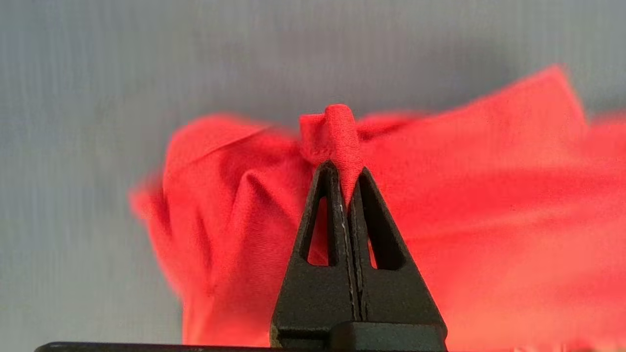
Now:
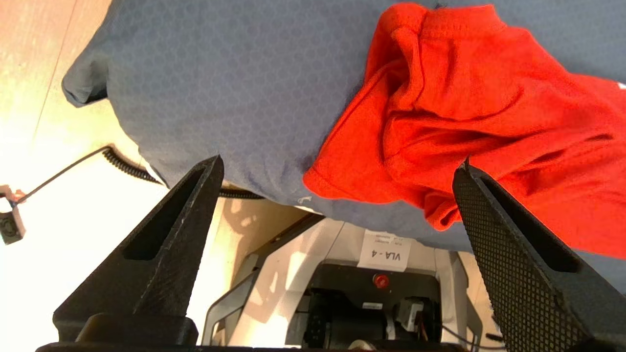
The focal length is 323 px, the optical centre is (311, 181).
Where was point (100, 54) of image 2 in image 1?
out of view
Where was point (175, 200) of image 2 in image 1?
on the gripper
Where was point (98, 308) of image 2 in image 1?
on the gripper
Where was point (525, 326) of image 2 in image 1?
on the gripper
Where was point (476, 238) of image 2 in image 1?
on the gripper
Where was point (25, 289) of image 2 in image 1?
out of view
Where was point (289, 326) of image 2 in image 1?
out of view
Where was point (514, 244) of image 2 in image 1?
on the gripper
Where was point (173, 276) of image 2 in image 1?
on the gripper
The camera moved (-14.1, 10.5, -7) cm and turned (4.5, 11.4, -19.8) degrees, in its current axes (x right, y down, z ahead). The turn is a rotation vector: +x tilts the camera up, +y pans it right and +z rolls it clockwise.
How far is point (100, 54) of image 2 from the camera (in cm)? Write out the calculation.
Same point in image 1: out of view, so can't triangulate
Depth by eye ≈ 19.9 cm
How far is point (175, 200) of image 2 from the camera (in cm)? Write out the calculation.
Same point in image 1: it moves with the camera, so can't triangulate
Depth by eye ≈ 9.4 cm
